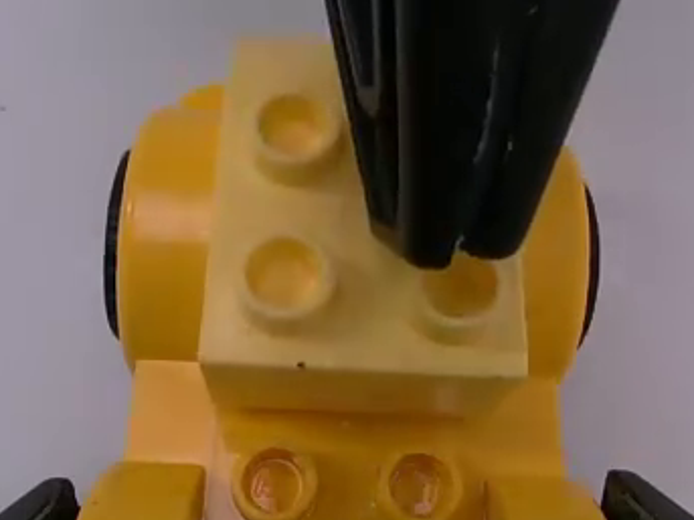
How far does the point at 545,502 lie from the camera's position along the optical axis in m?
0.085

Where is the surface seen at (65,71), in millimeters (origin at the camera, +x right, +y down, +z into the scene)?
(-48, -32, 135)

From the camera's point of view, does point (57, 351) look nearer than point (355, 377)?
No

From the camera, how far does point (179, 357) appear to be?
95mm

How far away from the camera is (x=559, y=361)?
97mm

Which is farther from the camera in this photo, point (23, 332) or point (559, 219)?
point (23, 332)

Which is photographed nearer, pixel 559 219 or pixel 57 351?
pixel 559 219

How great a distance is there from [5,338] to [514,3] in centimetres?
9.0

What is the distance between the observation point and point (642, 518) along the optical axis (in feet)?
0.269

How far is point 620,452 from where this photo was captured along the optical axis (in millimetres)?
114

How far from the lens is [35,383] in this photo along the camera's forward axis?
0.369 ft

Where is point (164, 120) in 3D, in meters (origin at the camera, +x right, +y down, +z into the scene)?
(-0.023, -0.017, 0.098)

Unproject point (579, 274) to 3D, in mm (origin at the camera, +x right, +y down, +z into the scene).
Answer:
(27, 2, 94)

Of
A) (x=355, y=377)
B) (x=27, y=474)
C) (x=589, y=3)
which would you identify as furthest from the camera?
(x=27, y=474)

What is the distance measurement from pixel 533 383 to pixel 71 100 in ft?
0.290

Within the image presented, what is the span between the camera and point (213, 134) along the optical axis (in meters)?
0.096

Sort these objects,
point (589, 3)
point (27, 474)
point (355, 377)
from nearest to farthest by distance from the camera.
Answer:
point (589, 3) → point (355, 377) → point (27, 474)

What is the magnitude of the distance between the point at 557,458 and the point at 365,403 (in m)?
0.025

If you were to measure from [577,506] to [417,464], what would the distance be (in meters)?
0.017

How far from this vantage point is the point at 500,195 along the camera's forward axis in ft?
0.214

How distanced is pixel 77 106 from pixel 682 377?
0.105 metres

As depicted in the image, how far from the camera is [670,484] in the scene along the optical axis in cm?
11.2

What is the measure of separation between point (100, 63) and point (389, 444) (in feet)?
0.281
